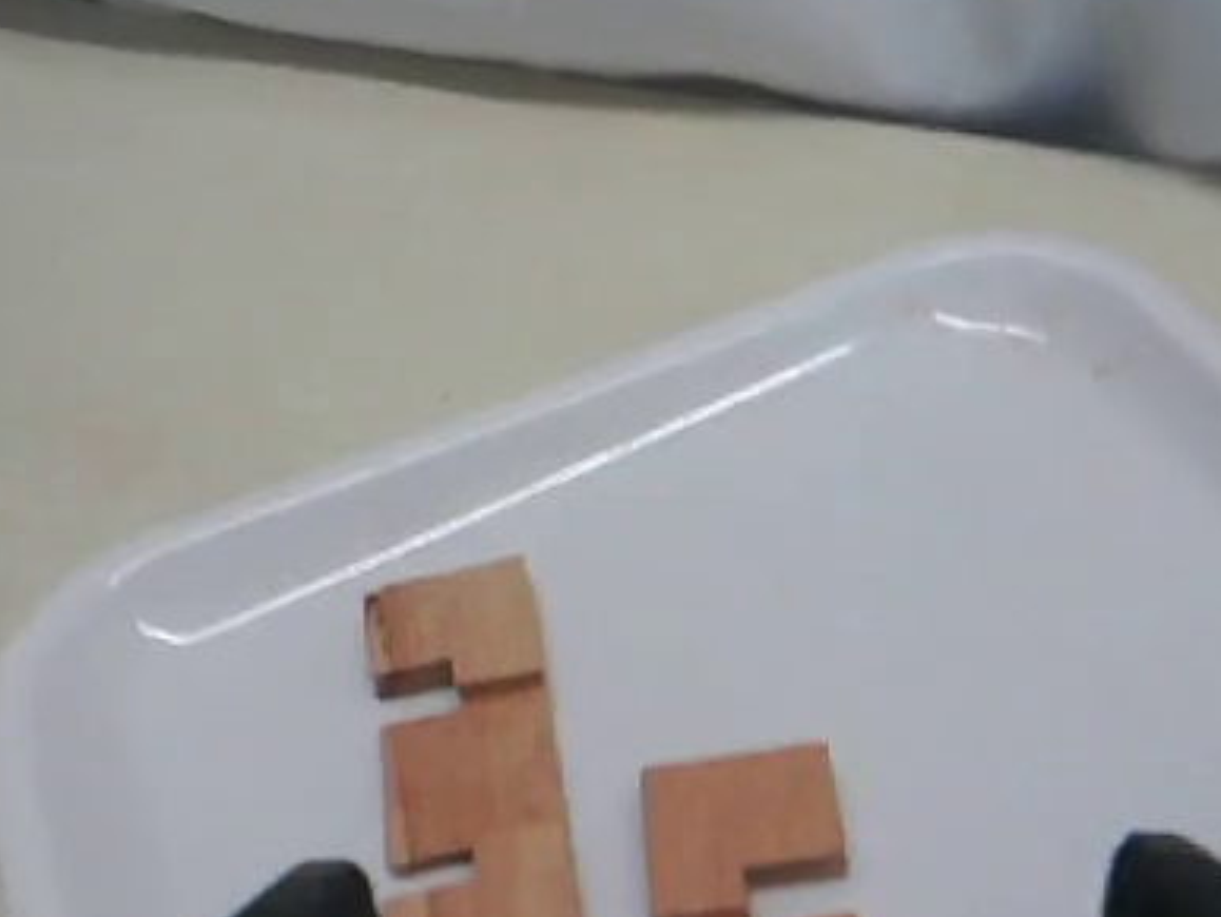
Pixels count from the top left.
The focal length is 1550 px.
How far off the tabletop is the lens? 0.175 m
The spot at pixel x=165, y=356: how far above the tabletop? 0.000 m
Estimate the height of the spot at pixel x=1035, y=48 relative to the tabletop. 0.020 m
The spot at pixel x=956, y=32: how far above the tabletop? 0.021 m
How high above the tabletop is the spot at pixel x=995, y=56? 0.017 m
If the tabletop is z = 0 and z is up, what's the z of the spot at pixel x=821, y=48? 0.018 m
